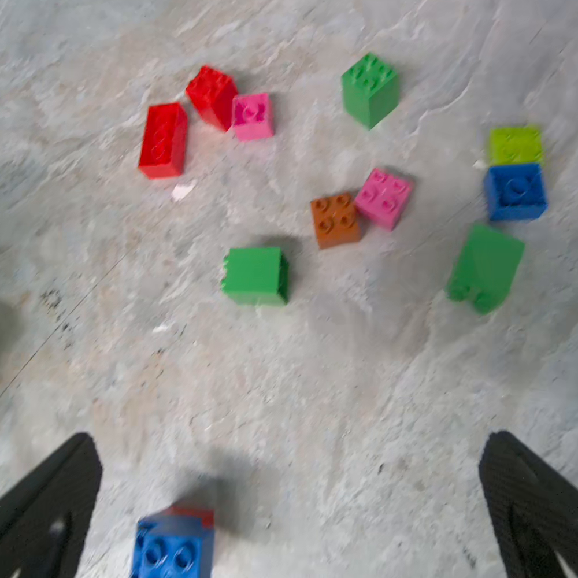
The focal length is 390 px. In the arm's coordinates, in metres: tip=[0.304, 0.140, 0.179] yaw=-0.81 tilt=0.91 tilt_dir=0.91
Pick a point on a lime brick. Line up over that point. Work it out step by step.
Lime brick: pixel (515, 143)
Where the gripper would land: (335, 438)
Gap right in the image ≈ 0.143 m
Gap up in the image ≈ 0.185 m
Image right, in the arm's axes = (cos(yaw), sin(yaw)) = (cos(-0.81), sin(-0.81)) = (0.689, -0.724)
Image up, in the arm's axes = (-sin(yaw), cos(yaw)) = (0.724, 0.689)
Move = gap right * image right + gap up * image up = 0.143 * (0.689, -0.724) + 0.185 * (0.724, 0.689) = (0.232, 0.024) m
Target = tip + move = (0.304, 0.140) + (0.232, 0.024) = (0.536, 0.164) m
Length of the move = sqrt(0.232^2 + 0.024^2) = 0.233 m
Lined up to begin with (within 0.02 m)? 0.233 >= 0.02, so no
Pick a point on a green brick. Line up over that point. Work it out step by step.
Green brick: pixel (492, 252)
Where the gripper would land: (335, 438)
Gap right in the image ≈ 0.107 m
Gap up in the image ≈ 0.102 m
Image right, in the arm's axes = (cos(yaw), sin(yaw)) = (cos(-0.81), sin(-0.81)) = (0.689, -0.724)
Image up, in the arm's axes = (-sin(yaw), cos(yaw)) = (0.724, 0.689)
Move = gap right * image right + gap up * image up = 0.107 * (0.689, -0.724) + 0.102 * (0.724, 0.689) = (0.148, -0.007) m
Target = tip + move = (0.304, 0.140) + (0.148, -0.007) = (0.452, 0.133) m
Length of the move = sqrt(0.148^2 + (-0.007)^2) = 0.148 m
Lined up to begin with (within 0.02 m)? 0.148 >= 0.02, so no
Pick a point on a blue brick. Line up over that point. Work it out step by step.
Blue brick: pixel (515, 182)
Where the gripper would land: (335, 438)
Gap right in the image ≈ 0.136 m
Gap up in the image ≈ 0.155 m
Image right, in the arm's axes = (cos(yaw), sin(yaw)) = (cos(-0.81), sin(-0.81)) = (0.689, -0.724)
Image up, in the arm's axes = (-sin(yaw), cos(yaw)) = (0.724, 0.689)
Move = gap right * image right + gap up * image up = 0.136 * (0.689, -0.724) + 0.155 * (0.724, 0.689) = (0.206, 0.008) m
Target = tip + move = (0.304, 0.140) + (0.206, 0.008) = (0.510, 0.148) m
Length of the move = sqrt(0.206^2 + 0.008^2) = 0.206 m
Lined up to begin with (within 0.02 m)? 0.206 >= 0.02, so no
